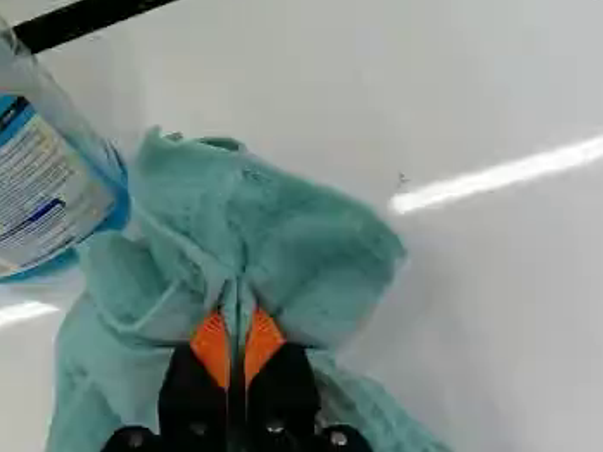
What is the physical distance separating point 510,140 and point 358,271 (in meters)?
0.13

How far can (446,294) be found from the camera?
0.21 meters

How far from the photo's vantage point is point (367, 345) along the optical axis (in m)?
0.20

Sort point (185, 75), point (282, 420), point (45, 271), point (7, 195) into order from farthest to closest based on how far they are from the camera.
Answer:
1. point (185, 75)
2. point (45, 271)
3. point (7, 195)
4. point (282, 420)

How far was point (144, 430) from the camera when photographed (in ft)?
0.37

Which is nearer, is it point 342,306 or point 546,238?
point 342,306

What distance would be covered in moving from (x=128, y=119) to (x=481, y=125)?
20.8 cm

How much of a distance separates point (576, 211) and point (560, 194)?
0.01 meters

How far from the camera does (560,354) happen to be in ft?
0.66

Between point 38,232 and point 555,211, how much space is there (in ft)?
0.84

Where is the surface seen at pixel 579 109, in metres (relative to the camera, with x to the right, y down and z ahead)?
(0.145, -0.060, 0.250)

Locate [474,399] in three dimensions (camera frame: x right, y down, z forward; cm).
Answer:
(7.7, 7.9, 19.5)

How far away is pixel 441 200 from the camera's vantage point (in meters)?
0.23

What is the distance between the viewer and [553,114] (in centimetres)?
24.9

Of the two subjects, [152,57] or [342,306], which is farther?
[152,57]

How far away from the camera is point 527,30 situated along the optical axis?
0.888ft

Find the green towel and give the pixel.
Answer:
(272,235)

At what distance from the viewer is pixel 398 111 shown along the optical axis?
25.3 cm
